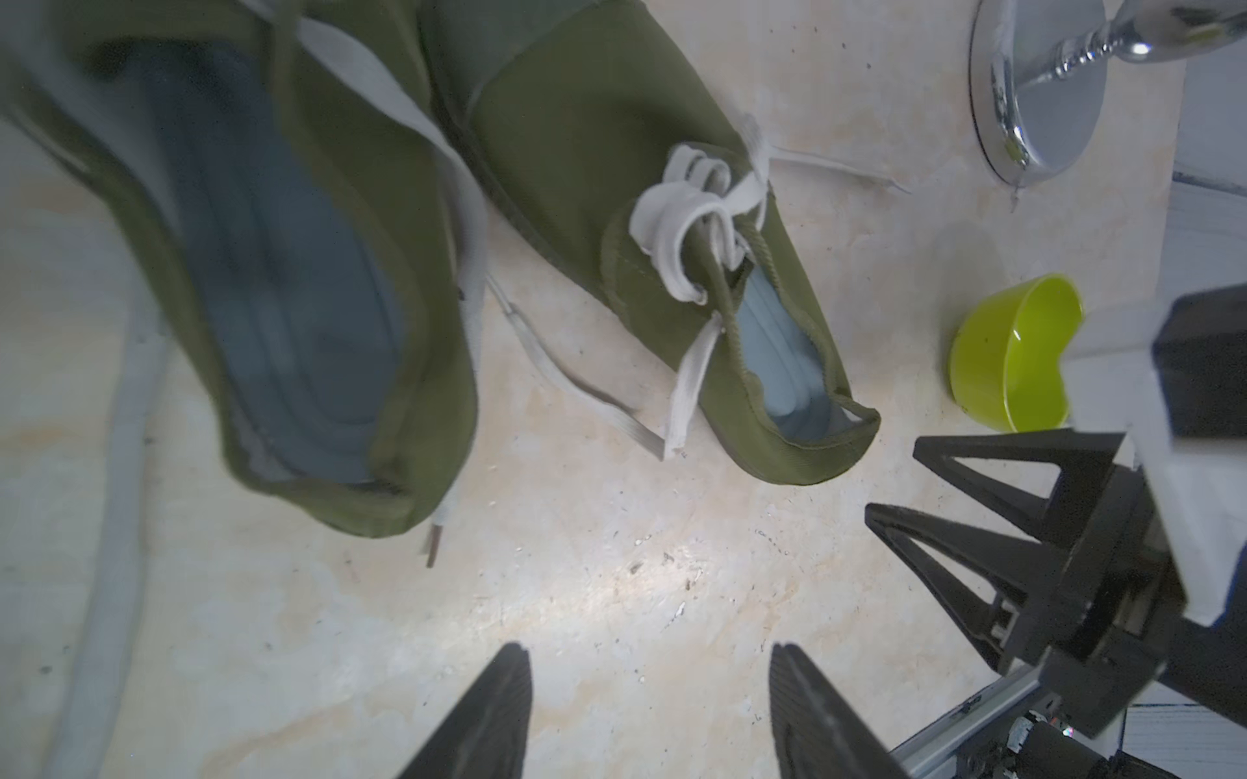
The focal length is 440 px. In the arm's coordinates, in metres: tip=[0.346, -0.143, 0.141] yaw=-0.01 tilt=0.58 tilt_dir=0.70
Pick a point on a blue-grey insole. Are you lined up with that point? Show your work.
Blue-grey insole: pixel (283, 283)
Going straight down, the gripper lands at: (515, 494)
Offset right in the image ≈ -0.078 m
Offset up in the image ≈ 0.084 m
Image right, in the arm's axes = (cos(yaw), sin(yaw)) = (cos(-0.01), sin(-0.01)) = (1.000, -0.010)
Image up, in the arm's axes = (-sin(yaw), cos(yaw)) = (0.010, 1.000)
Move = offset right · image right + offset up · image up = -0.078 · (1.000, -0.010) + 0.084 · (0.010, 1.000) = (-0.077, 0.085) m
New position = tip + move = (0.346, -0.143) + (-0.077, 0.085) = (0.269, -0.058) m
Distance to move = √((-0.077)² + 0.085²) = 0.115 m
Lined up (within 0.02 m)? 0.115 ≥ 0.02, so no
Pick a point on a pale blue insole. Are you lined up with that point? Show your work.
Pale blue insole: pixel (786, 367)
Going straight down, the gripper lands at: (515, 494)
Offset right in the image ≈ 0.123 m
Offset up in the image ≈ 0.056 m
Image right, in the arm's axes = (cos(yaw), sin(yaw)) = (cos(-0.01), sin(-0.01)) = (1.000, -0.010)
Image up, in the arm's axes = (-sin(yaw), cos(yaw)) = (0.010, 1.000)
Move = offset right · image right + offset up · image up = 0.123 · (1.000, -0.010) + 0.056 · (0.010, 1.000) = (0.124, 0.055) m
New position = tip + move = (0.346, -0.143) + (0.124, 0.055) = (0.470, -0.088) m
Distance to move = √(0.124² + 0.055²) = 0.136 m
Lined up (within 0.02 m)? 0.136 ≥ 0.02, so no
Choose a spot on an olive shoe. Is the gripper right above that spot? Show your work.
Olive shoe: pixel (608, 176)
Going straight down, the gripper lands at: (515, 494)
Offset right in the image ≈ 0.028 m
Offset up in the image ≈ 0.124 m
Image right, in the arm's axes = (cos(yaw), sin(yaw)) = (cos(-0.01), sin(-0.01)) = (1.000, -0.010)
Image up, in the arm's axes = (-sin(yaw), cos(yaw)) = (0.010, 1.000)
Move = offset right · image right + offset up · image up = 0.028 · (1.000, -0.010) + 0.124 · (0.010, 1.000) = (0.029, 0.124) m
New position = tip + move = (0.346, -0.143) + (0.029, 0.124) = (0.375, -0.019) m
Distance to move = √(0.029² + 0.124²) = 0.127 m
Lined up (within 0.02 m)? 0.127 ≥ 0.02, so no
